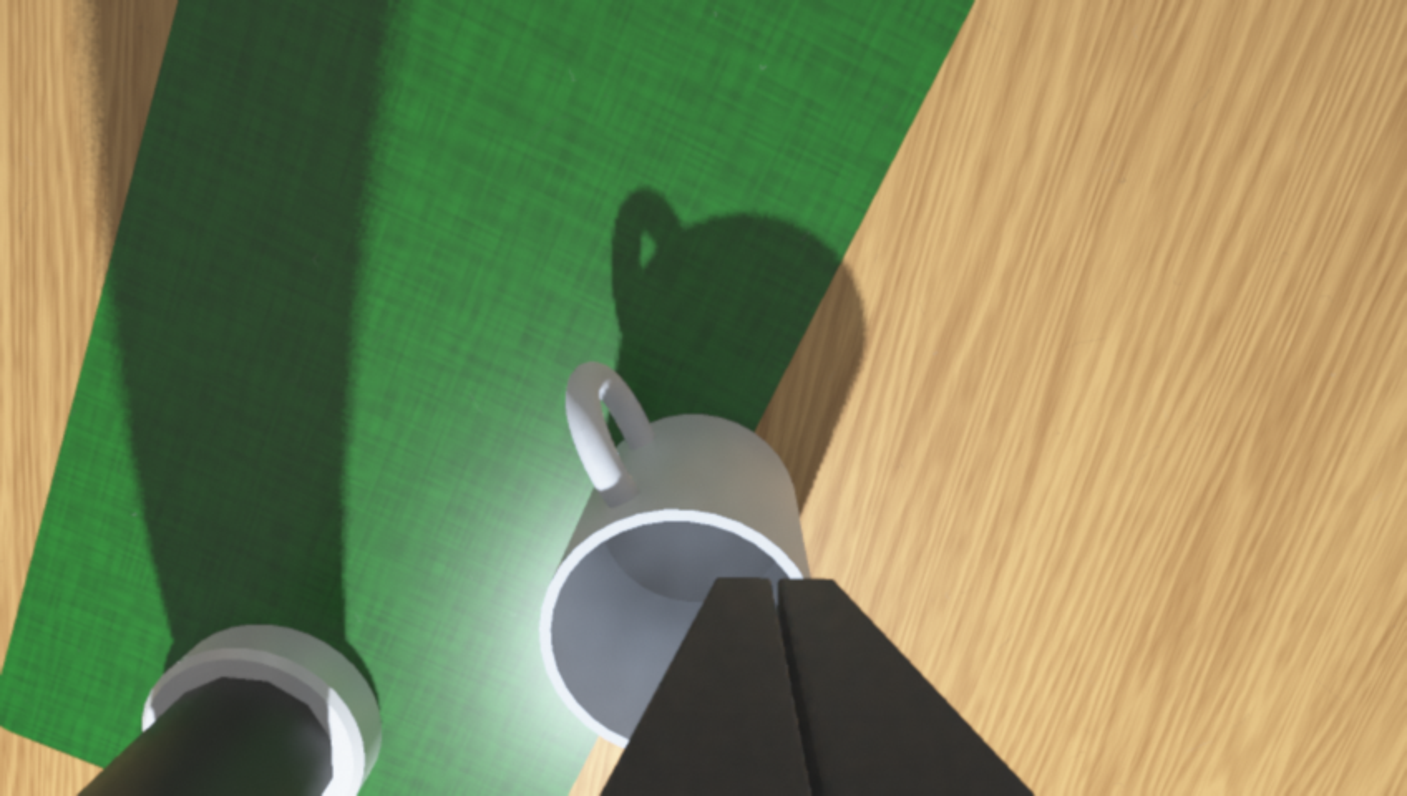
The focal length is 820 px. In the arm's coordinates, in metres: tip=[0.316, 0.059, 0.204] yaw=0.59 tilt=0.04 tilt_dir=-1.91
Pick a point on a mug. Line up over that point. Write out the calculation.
Mug: pixel (662, 563)
Going straight down, the gripper lands at: (749, 346)
Gap right in the picture ≈ -0.031 m
Gap up in the picture ≈ -0.084 m
Picture right, in the arm's axes = (cos(yaw), sin(yaw)) = (cos(0.59), sin(0.59)) = (0.831, 0.556)
Picture up, in the arm's axes = (-sin(yaw), cos(yaw)) = (-0.556, 0.831)
Move = gap right × picture right + gap up × picture up = -0.031 × (0.831, 0.556) + (-0.084) × (-0.556, 0.831) = (0.021, -0.087) m
Target = tip + move = (0.316, 0.059) + (0.021, -0.087) = (0.337, -0.028) m
Distance to move = √(0.021² + (-0.087)²) = 0.089 m
Lined up before the move (within 0.02 m)? 0.089 ≥ 0.02, so no
